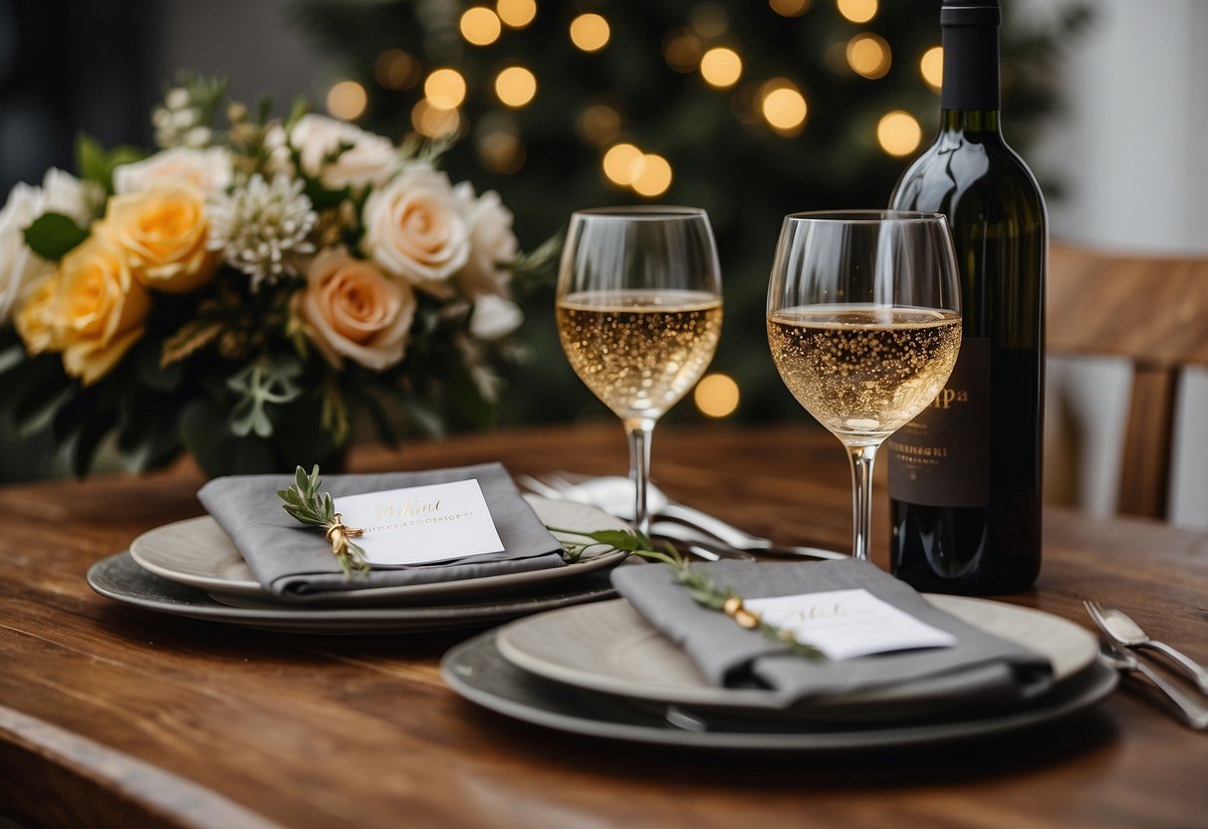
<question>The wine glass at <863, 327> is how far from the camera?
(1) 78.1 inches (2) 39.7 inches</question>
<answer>(2) 39.7 inches</answer>
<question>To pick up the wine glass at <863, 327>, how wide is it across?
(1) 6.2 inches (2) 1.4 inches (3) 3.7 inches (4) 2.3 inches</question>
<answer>(3) 3.7 inches</answer>
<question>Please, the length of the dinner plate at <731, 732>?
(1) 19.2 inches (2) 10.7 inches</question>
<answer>(2) 10.7 inches</answer>
